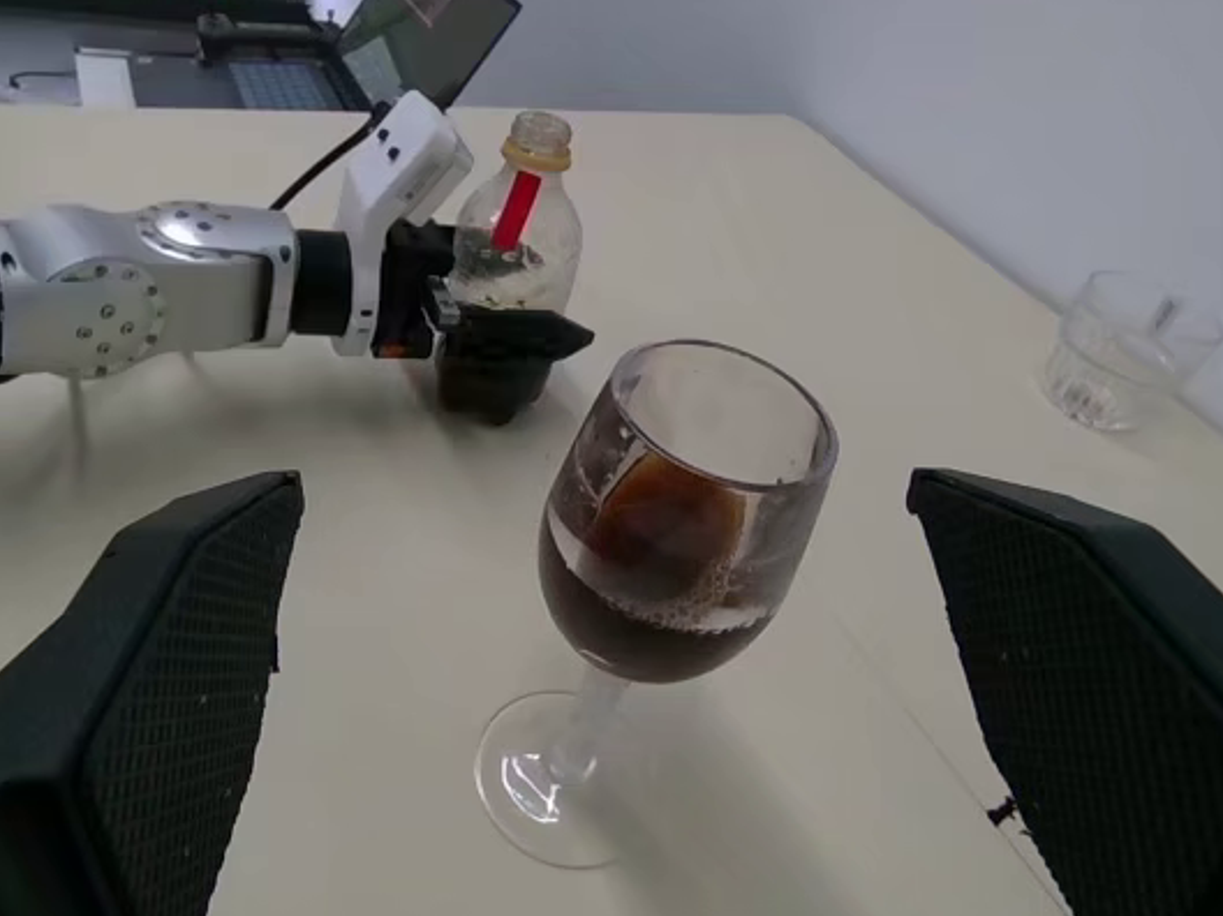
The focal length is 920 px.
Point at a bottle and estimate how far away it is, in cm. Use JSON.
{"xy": [519, 232], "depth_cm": 42.1}
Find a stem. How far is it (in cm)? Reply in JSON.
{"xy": [576, 748], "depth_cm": 33.9}
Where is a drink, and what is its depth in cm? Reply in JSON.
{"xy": [648, 602], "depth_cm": 22.9}
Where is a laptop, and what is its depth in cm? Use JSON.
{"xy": [431, 17], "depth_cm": 108.0}
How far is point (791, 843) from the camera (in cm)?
32.7
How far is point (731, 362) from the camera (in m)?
0.238
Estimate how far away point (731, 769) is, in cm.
34.5
